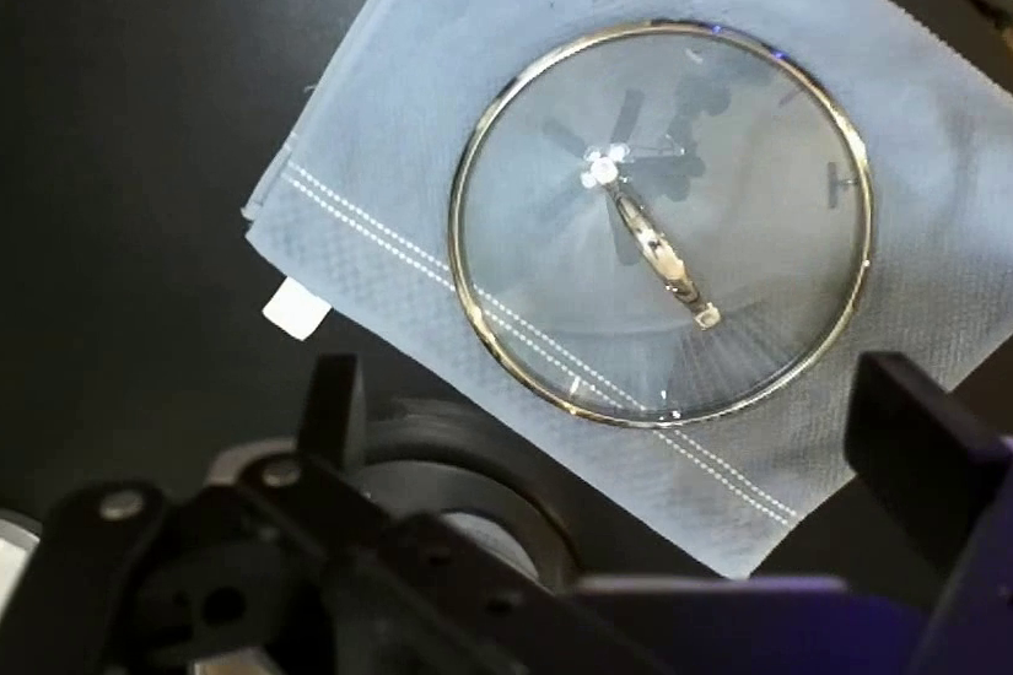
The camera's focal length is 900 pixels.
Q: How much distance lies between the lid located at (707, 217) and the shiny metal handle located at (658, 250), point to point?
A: ~7.7 cm
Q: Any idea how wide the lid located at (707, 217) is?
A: ~24.8 cm
